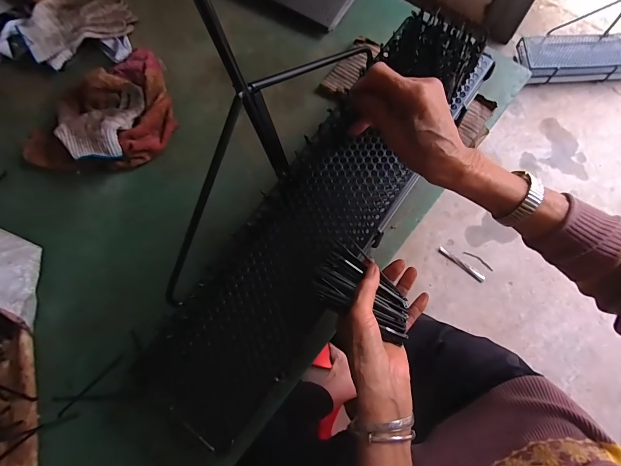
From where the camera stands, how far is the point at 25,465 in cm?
43.5

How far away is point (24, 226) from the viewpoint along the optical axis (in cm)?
52.4

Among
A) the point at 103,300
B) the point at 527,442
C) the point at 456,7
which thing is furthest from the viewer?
the point at 456,7

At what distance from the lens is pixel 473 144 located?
0.501 meters

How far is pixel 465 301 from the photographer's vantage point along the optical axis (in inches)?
41.08

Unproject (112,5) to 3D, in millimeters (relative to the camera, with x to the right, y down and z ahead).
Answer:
(-362, -420, 633)

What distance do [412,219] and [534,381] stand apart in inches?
10.41

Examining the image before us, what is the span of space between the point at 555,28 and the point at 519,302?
1.158m

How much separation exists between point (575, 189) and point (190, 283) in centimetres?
133.9

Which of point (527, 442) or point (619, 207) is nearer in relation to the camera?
point (527, 442)

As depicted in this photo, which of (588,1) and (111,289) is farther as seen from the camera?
(588,1)

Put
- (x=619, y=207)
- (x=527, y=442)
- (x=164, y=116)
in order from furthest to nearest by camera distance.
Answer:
1. (x=619, y=207)
2. (x=164, y=116)
3. (x=527, y=442)

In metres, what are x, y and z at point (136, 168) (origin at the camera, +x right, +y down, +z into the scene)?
(-0.280, -0.105, 0.550)

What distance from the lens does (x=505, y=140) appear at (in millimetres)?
1188

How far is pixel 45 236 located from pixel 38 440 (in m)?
0.278

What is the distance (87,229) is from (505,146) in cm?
130.6

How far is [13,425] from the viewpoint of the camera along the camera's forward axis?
1.452ft

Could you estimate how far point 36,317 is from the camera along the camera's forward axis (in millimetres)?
489

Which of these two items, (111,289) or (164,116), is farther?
(164,116)

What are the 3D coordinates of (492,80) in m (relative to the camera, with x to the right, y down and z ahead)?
(0.297, -0.247, 0.510)

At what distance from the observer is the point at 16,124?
0.609m

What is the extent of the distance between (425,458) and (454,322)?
738 millimetres

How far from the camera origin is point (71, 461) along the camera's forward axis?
0.445 m
